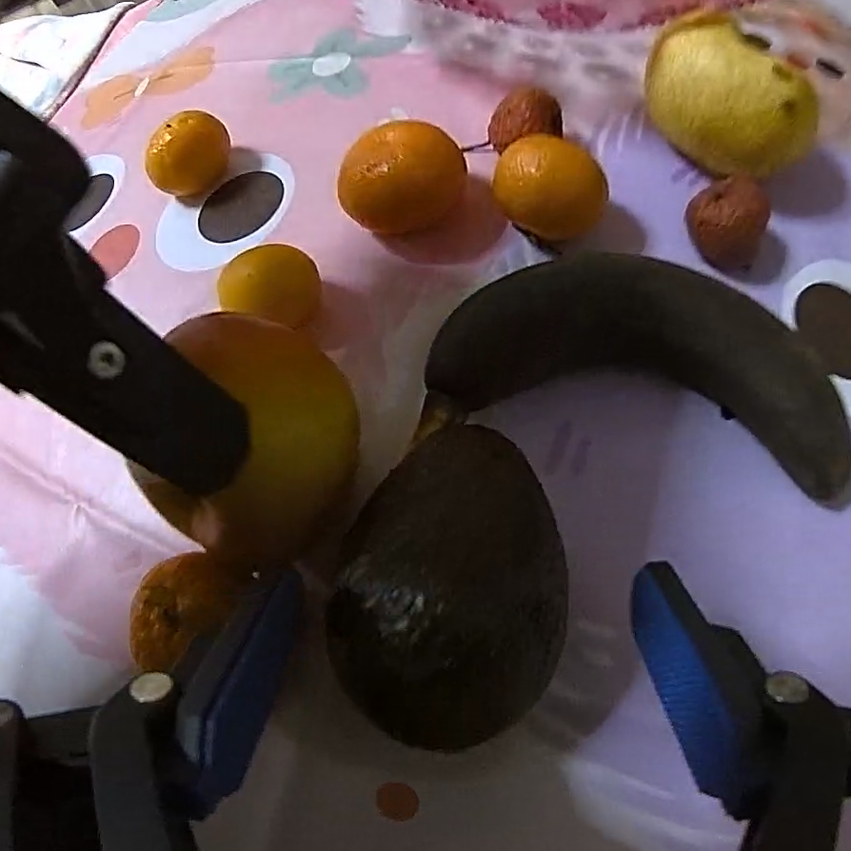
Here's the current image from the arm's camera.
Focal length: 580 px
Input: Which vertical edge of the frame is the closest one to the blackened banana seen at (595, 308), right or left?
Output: Right
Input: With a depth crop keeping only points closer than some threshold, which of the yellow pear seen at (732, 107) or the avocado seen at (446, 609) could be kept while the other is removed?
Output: The avocado
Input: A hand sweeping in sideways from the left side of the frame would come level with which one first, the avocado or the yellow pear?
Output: The avocado
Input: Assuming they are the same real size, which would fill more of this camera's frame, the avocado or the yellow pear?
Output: The avocado
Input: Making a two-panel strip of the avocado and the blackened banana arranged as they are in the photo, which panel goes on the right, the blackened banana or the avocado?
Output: The blackened banana
